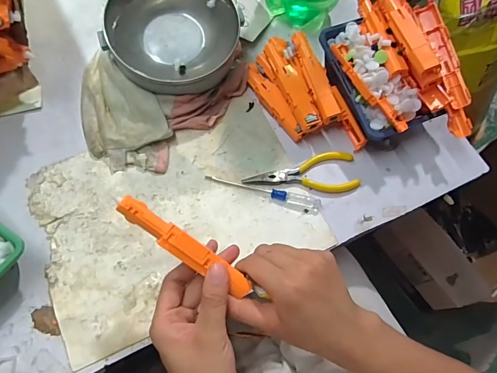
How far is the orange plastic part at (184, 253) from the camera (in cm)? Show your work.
Edge pixels: (119, 201), (249, 294)
Real size across the view ≈ 12.3 cm
Apparent size = sqrt((249 - 119)^2 + (294 - 201)^2) = 160 px
Focal length ≈ 370 px
Depth = focal length * real size / apparent size = 370 * 12.3 / 160 = 28.4 cm
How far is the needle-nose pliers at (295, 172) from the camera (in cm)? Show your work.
Edge pixels: (240, 181), (359, 181)
Real size across the view ≈ 13.5 cm
Apparent size = 359 - 240 = 119 px
Depth = focal length * real size / apparent size = 370 * 13.5 / 119 = 42.0 cm
